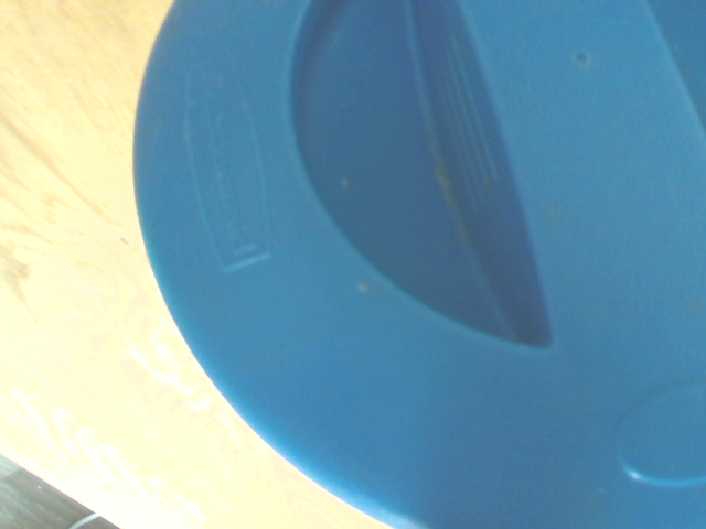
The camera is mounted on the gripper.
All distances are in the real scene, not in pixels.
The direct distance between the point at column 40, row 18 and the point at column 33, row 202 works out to 3.9 in.
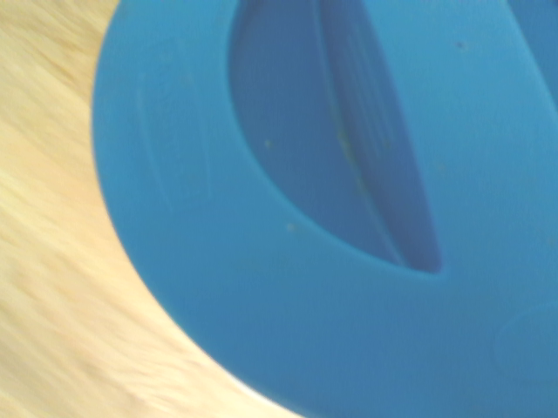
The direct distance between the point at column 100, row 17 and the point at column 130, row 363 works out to 11.5 in.
